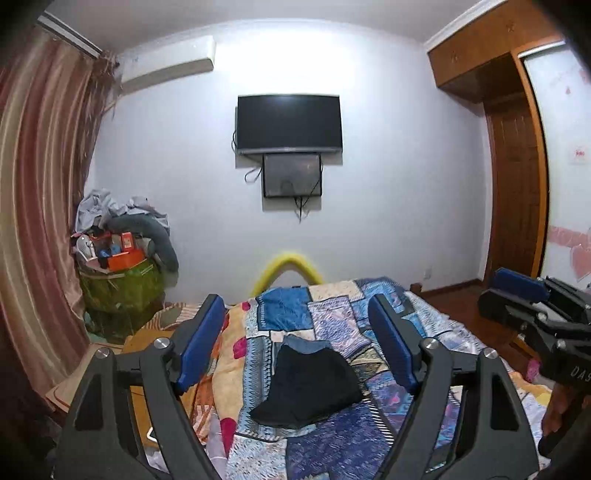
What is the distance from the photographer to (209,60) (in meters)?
1.162

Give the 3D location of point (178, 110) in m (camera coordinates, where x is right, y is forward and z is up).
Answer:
(-0.875, 1.321, 0.939)

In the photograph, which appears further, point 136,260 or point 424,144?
point 424,144

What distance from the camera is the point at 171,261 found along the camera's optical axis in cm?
143.1

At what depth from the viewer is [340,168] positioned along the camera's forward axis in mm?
1538

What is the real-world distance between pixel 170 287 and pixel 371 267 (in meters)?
1.592

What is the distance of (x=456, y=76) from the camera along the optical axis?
1158 mm

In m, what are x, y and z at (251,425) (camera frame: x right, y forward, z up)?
(-0.099, 0.365, -0.414)

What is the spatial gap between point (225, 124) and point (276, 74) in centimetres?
54.4

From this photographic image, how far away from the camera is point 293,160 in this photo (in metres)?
1.425

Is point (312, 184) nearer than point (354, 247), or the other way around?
point (312, 184)

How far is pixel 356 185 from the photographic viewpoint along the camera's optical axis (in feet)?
5.165

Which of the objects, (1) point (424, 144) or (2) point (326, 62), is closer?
(2) point (326, 62)

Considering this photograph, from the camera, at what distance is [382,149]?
1.545 meters

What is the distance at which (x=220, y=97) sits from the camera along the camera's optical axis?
4.402ft

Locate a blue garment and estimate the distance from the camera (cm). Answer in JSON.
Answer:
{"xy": [306, 343], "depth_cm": 66.2}

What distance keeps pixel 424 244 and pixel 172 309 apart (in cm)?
190.7

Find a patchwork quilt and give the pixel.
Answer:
(325, 443)

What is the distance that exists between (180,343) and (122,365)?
0.104 ft
